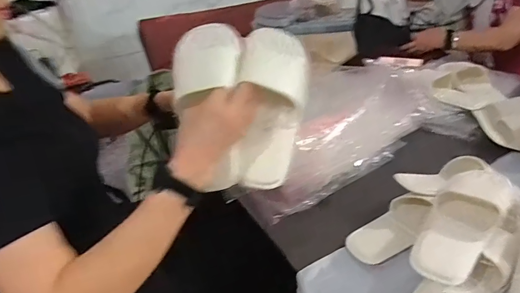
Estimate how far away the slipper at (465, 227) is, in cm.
58.4
